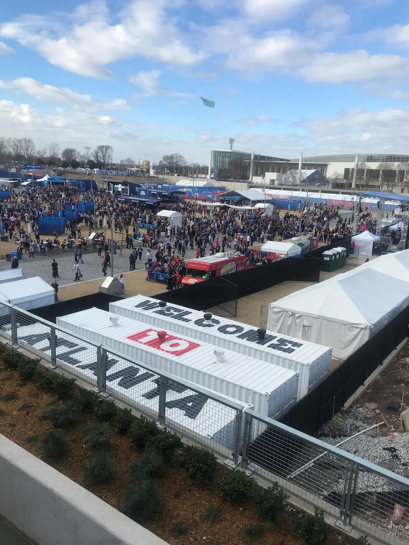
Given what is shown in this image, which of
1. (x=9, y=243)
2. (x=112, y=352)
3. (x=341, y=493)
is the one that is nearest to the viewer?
(x=341, y=493)

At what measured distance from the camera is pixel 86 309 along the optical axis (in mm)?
15109

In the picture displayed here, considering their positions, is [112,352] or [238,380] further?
[238,380]

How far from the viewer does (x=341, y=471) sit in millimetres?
5434

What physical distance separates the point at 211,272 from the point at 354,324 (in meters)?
9.99

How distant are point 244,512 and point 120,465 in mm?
1897

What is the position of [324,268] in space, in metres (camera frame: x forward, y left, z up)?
(31.73, -9.39, 0.32)

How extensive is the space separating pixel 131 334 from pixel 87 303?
15.6ft

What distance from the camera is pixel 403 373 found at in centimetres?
1495

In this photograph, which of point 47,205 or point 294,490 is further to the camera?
point 47,205

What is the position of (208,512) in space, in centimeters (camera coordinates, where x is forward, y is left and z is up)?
(515, -5, -305)

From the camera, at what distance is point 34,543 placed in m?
5.15

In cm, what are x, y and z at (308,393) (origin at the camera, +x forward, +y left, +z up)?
(1050, -269, -313)

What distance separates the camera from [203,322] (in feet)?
46.7

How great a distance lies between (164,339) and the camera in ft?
38.1

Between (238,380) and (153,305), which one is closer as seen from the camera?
(238,380)

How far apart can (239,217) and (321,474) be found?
56.3 m

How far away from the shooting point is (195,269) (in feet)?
77.9

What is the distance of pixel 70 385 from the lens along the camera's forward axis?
25.0ft

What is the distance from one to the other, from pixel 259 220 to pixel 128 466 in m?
47.6

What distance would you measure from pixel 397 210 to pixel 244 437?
214 ft

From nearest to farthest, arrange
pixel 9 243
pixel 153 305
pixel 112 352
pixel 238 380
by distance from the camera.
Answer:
1. pixel 112 352
2. pixel 238 380
3. pixel 153 305
4. pixel 9 243

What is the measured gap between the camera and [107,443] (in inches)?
246
